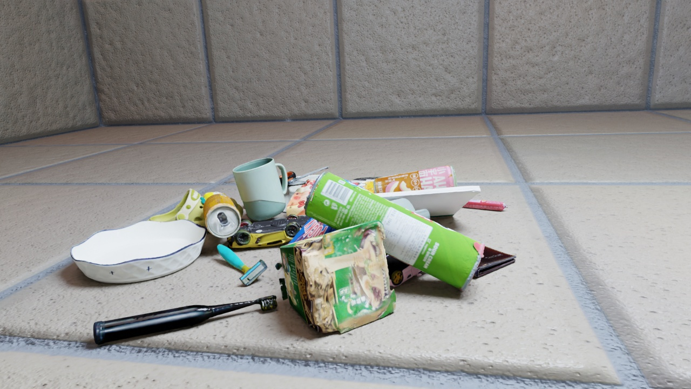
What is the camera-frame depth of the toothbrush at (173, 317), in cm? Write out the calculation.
Edge pixels: (93, 333), (276, 302)
True size across the view ≈ 22.6 cm
Apparent size = √((276 - 93)² + (333 - 302)²) = 186 px
Focal length ≈ 500 px
Distance from the camera = focal length × true size / apparent size = 500 × 22.6 / 186 = 60.8 cm
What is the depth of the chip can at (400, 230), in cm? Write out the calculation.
Edge pixels: (311, 190), (476, 269)
True size across the view ≈ 24.6 cm
Apparent size = √((476 - 311)² + (269 - 190)²) = 183 px
Distance from the camera = focal length × true size / apparent size = 500 × 24.6 / 183 = 67.2 cm
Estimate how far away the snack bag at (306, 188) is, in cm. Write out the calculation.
Edge pixels: (283, 210), (374, 180)
True size across the view ≈ 19.3 cm
Apparent size = √((374 - 283)² + (210 - 180)²) = 96 px
Distance from the camera = focal length × true size / apparent size = 500 × 19.3 / 96 = 100.5 cm
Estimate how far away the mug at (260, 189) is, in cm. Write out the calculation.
Edge pixels: (254, 160), (273, 217)
True size across the view ≈ 12.1 cm
Apparent size = √((273 - 254)² + (217 - 160)²) = 60 px
Distance from the camera = focal length × true size / apparent size = 500 × 12.1 / 60 = 100.8 cm
